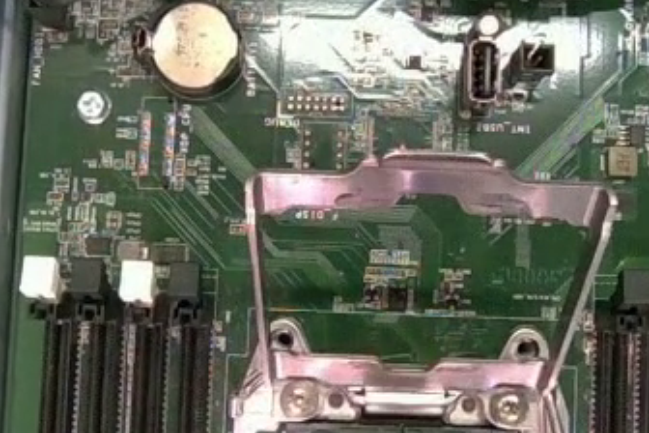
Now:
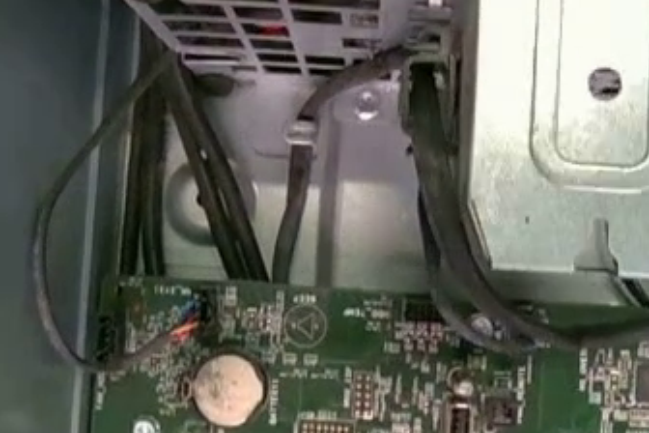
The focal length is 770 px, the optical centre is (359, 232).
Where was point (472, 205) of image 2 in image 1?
out of view
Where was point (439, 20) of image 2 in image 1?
out of view
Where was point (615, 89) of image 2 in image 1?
out of view
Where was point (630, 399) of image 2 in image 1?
out of view
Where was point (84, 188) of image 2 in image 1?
out of view
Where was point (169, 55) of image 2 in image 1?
out of view
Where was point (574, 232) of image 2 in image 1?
out of view
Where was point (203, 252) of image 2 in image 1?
out of view
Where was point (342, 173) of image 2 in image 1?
out of view
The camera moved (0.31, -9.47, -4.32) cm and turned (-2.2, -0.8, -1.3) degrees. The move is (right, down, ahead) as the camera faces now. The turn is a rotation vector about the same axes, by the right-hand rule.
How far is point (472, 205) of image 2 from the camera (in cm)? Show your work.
In image 1: out of view, so can't triangulate
Depth by eye ≈ 14.2 cm
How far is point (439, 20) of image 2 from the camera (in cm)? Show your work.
In image 1: out of view, so can't triangulate
Depth by eye ≈ 16.4 cm
